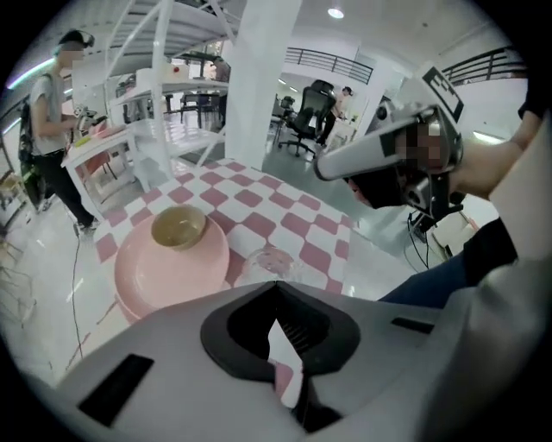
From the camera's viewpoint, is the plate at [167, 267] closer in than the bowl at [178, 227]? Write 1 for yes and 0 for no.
1
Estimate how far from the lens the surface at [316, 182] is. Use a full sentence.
The surface at [316, 182] has a depth from the camera of 5.3 ft.
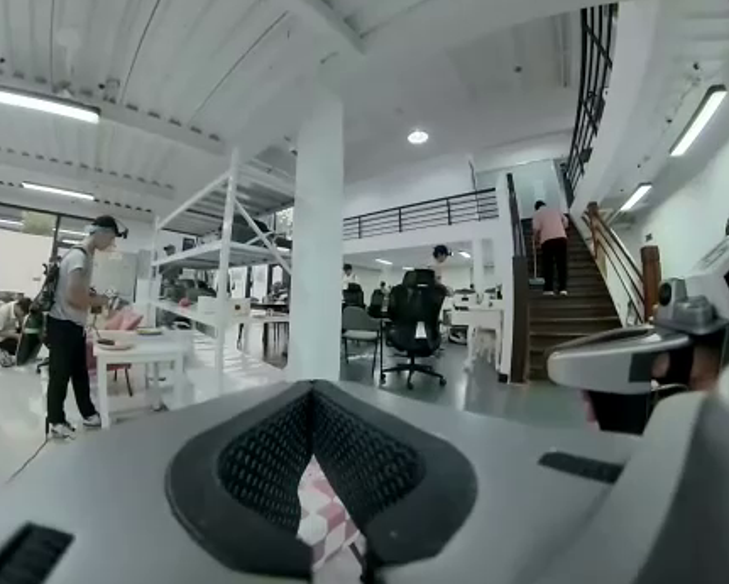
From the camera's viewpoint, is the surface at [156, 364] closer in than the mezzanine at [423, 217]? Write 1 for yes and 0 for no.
1
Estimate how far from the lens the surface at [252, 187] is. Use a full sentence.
The surface at [252, 187] has a depth from the camera of 4.8 ft.
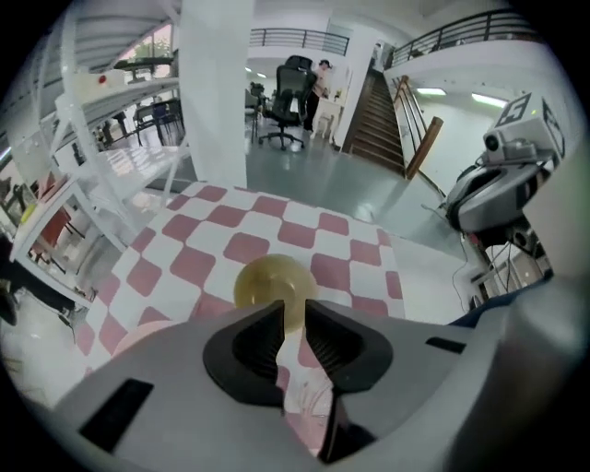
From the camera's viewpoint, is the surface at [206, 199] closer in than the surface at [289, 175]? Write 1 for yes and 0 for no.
1
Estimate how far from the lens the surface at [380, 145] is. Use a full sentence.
The surface at [380, 145] has a depth from the camera of 7.2 ft.
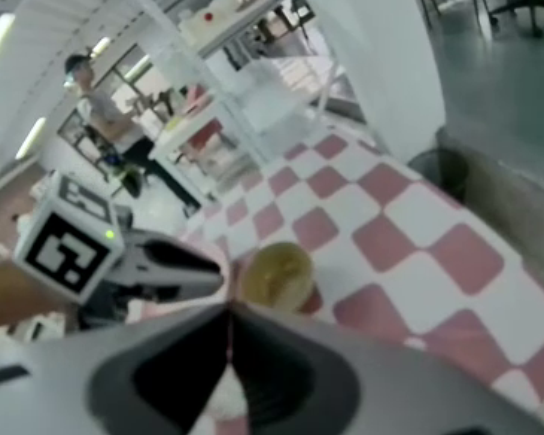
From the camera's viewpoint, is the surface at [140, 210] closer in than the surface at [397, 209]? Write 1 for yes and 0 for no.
0
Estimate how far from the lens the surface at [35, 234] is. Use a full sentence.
The surface at [35, 234] has a depth from the camera of 0.3 ft.
